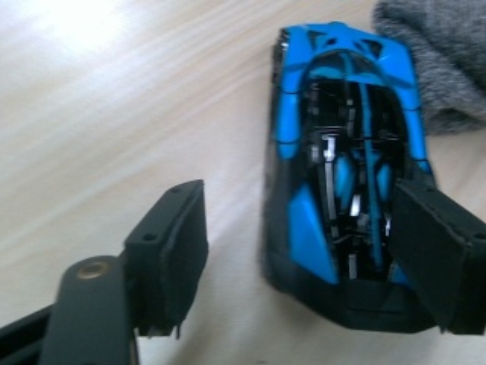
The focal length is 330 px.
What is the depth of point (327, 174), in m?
0.126
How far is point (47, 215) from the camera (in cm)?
12.6
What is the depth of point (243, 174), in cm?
14.5
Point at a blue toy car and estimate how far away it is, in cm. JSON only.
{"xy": [347, 146], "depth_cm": 13.1}
